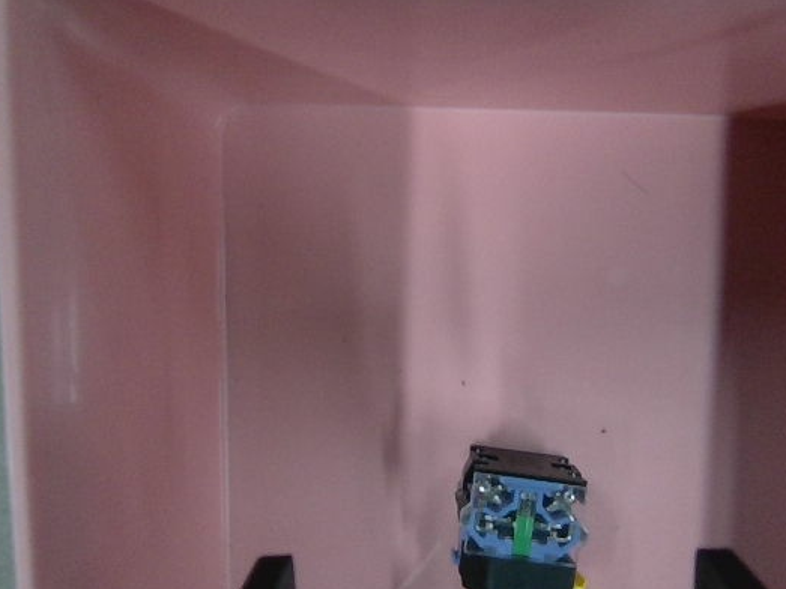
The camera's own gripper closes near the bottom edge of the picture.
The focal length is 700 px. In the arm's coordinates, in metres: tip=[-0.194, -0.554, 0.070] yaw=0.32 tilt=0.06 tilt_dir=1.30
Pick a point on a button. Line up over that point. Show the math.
Button: pixel (522, 552)
Going straight down, the gripper lands at: (477, 519)
Error right in the image ≈ 0.011 m
Error up in the image ≈ -0.010 m
Image right, in the arm's axes = (cos(yaw), sin(yaw)) = (cos(0.32), sin(0.32)) = (0.949, 0.315)
Image up, in the arm's axes = (-sin(yaw), cos(yaw)) = (-0.315, 0.949)
Move = error right × image right + error up × image up = 0.011 × (0.949, 0.315) + (-0.010) × (-0.315, 0.949) = (0.014, -0.006) m
New position = tip + move = (-0.194, -0.554) + (0.014, -0.006) = (-0.180, -0.560) m
Distance to move = √(0.014² + (-0.006)²) = 0.015 m
Lined up before moving (within 0.02 m)? 0.015 < 0.02, so yes
